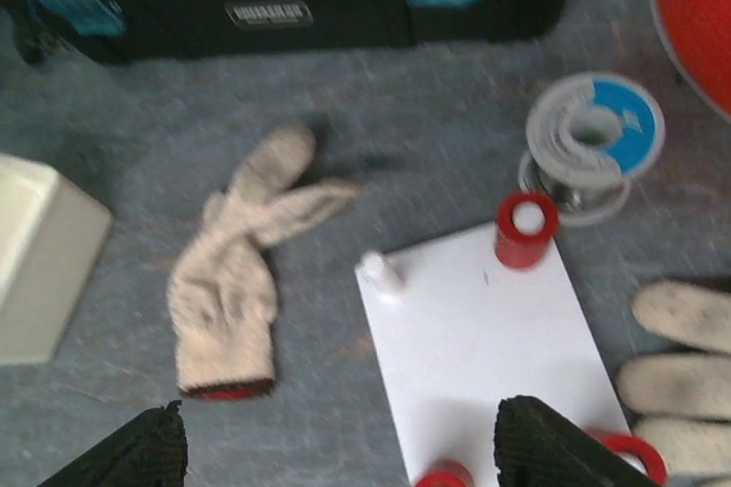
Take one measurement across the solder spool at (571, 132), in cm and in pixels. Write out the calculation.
True size ≈ 6.3 cm
Opposite edges: (535, 106), (635, 179)
Apparent size = √((635 - 535)² + (179 - 106)²) = 124 px
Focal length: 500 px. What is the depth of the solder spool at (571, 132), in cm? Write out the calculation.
Depth = focal length × true size / apparent size = 500 × 6.3 / 124 = 25.4 cm
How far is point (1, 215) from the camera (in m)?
0.412
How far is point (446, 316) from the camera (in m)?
0.298
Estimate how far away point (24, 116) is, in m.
0.464
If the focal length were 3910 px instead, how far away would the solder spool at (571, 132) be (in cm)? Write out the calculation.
Depth = focal length × true size / apparent size = 3910 × 6.3 / 124 = 198.7 cm
